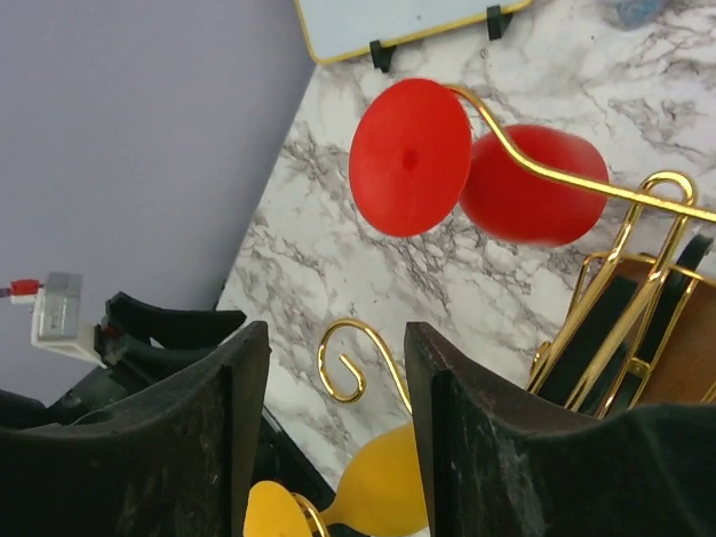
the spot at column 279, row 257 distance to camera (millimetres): 668
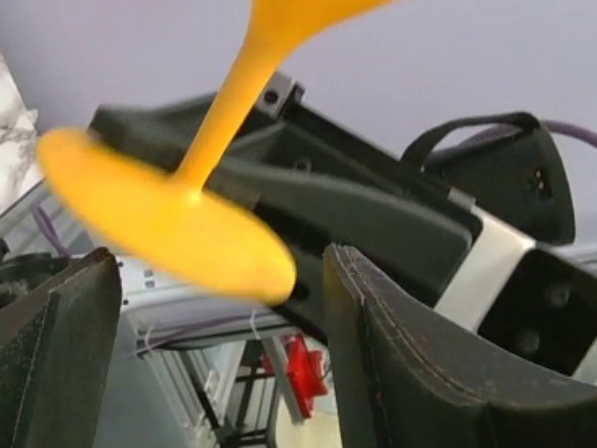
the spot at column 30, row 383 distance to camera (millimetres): 86
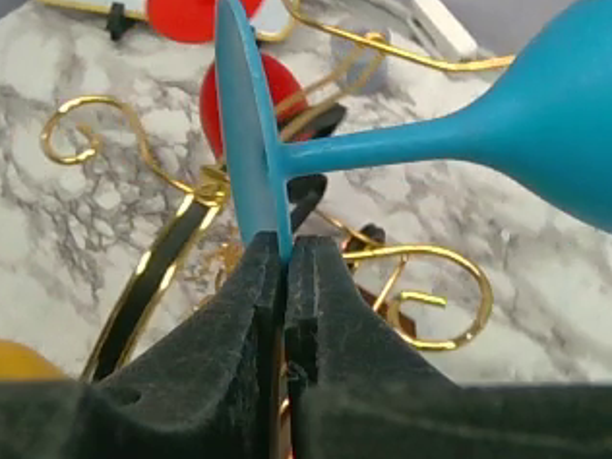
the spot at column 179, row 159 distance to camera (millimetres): 721
